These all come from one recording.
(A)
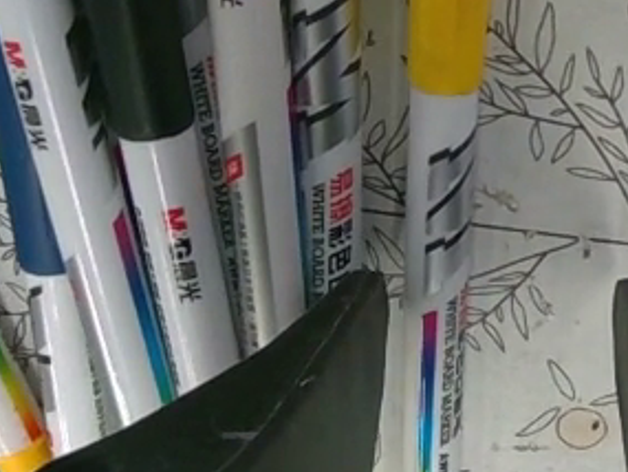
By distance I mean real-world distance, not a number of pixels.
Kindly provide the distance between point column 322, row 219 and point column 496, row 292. 3.4 cm
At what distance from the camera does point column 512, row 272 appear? 15.6 cm
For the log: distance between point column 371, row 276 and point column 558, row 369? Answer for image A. 4.5 cm
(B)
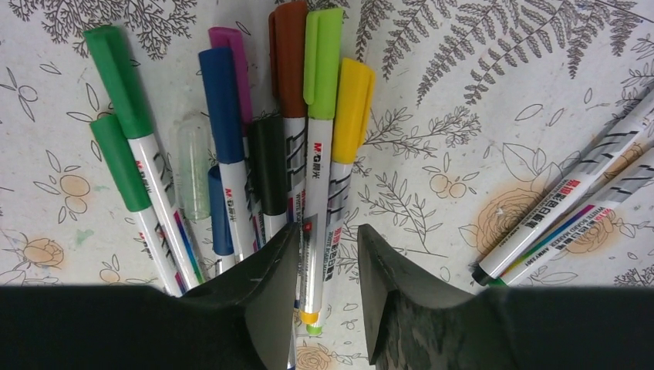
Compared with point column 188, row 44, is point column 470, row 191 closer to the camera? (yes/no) no
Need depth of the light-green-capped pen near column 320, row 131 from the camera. 13.3 cm
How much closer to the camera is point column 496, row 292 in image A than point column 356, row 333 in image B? 3.6 cm
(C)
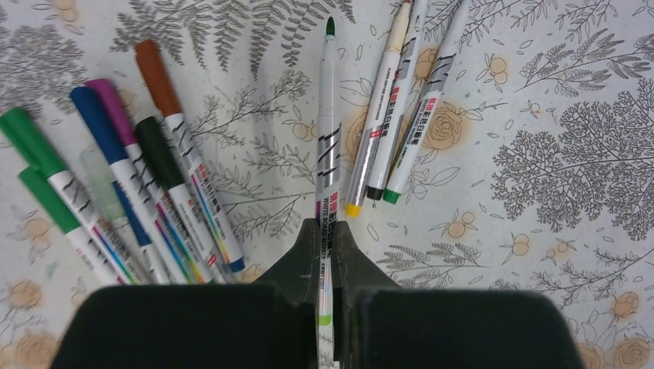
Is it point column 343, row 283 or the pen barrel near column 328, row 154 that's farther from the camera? the pen barrel near column 328, row 154
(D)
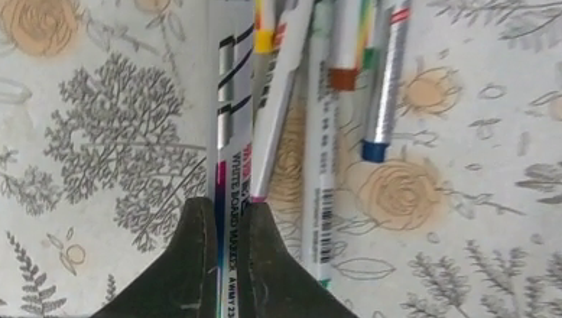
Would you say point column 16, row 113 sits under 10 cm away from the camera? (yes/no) no
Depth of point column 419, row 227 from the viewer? 23.5 cm
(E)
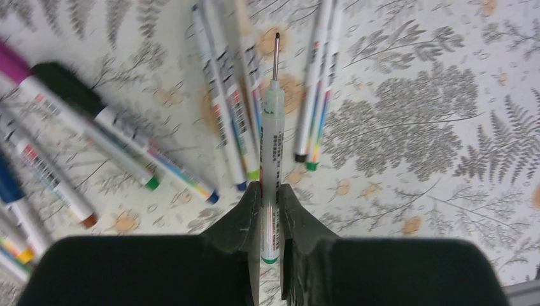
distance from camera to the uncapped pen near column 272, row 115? 13.4 cm
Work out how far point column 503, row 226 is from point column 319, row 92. 27.7 cm
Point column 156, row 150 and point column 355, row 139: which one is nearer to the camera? point column 156, row 150
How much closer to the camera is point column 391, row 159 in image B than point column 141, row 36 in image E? 2.4 cm
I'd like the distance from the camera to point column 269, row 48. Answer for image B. 13.2 cm
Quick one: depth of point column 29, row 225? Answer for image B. 15.9 cm
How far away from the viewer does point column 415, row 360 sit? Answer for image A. 15.7 cm
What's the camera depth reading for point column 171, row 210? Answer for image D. 23.4 cm
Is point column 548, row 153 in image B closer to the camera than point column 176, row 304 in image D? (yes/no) no
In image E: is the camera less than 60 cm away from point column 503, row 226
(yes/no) yes
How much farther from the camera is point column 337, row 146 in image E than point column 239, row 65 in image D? 10.1 cm
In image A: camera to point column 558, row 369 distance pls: 16.3 cm
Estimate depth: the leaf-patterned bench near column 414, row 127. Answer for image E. 24.4 cm
